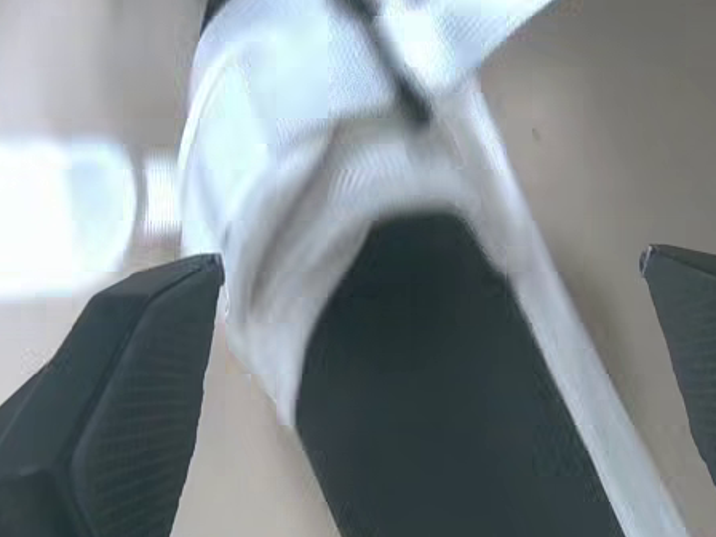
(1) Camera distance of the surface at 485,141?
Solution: ~16.8 cm.
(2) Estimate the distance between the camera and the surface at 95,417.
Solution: ~6.2 cm.
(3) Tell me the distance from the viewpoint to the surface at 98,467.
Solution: ~6.3 cm.
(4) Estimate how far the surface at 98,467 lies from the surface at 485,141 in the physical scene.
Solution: ~13.3 cm.
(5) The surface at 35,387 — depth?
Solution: ~6.4 cm.
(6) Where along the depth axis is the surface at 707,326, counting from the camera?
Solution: ~8.3 cm.
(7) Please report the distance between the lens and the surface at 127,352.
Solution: ~6.8 cm.
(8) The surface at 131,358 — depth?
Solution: ~6.9 cm.
